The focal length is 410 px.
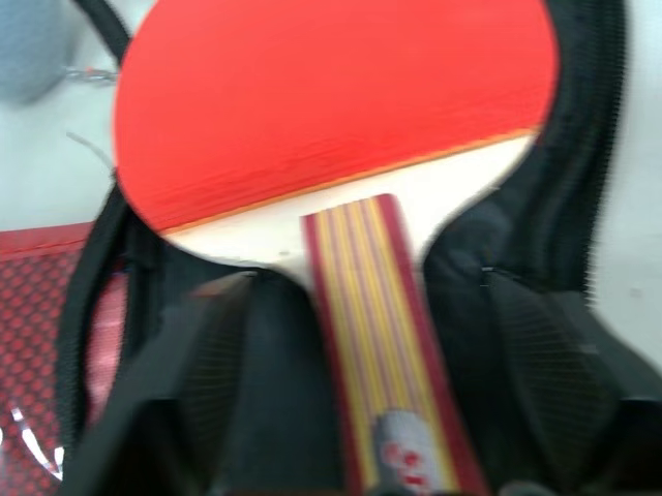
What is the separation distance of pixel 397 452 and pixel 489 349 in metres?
0.033

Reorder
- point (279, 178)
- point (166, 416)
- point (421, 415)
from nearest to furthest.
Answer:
point (166, 416), point (421, 415), point (279, 178)

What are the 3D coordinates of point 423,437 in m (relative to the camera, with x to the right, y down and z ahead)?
(0.022, 0.044, 0.093)

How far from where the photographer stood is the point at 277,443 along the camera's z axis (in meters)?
0.106

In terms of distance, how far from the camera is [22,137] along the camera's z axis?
204mm

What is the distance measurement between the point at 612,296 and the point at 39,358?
186 mm

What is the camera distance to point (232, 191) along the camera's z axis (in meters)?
0.136

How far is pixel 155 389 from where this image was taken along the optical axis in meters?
0.061

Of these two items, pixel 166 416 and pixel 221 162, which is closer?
pixel 166 416

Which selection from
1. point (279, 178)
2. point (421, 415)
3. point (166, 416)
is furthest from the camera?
point (279, 178)

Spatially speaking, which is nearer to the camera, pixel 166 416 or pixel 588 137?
pixel 166 416

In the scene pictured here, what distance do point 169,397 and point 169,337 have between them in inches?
0.55

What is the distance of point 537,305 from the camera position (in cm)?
8.2

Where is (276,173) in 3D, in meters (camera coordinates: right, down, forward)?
(-0.016, -0.024, 0.134)

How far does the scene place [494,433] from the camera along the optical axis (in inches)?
3.75

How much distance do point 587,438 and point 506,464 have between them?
0.032 m

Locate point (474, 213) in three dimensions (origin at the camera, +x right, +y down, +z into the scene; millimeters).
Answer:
(43, -10, 119)

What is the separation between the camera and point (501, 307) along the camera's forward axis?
0.097 meters

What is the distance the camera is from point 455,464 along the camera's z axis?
0.091 m

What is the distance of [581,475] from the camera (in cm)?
7.0

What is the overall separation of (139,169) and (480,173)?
0.381 ft

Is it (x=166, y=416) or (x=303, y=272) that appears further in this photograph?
(x=303, y=272)

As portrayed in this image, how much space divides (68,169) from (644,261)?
0.221m
